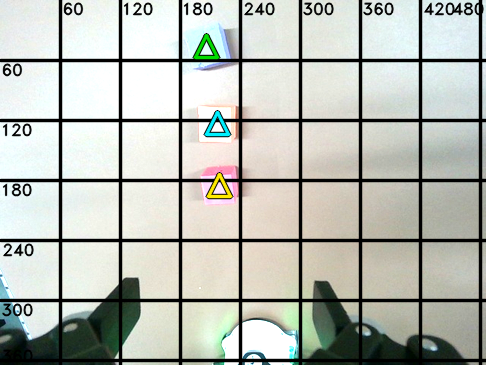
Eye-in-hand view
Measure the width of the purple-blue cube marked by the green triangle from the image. 2.6 in wide.
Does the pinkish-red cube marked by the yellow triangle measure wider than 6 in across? nope
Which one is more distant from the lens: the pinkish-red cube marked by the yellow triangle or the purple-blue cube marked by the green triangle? That would be the pinkish-red cube.
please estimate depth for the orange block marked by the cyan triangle About 20.7 in.
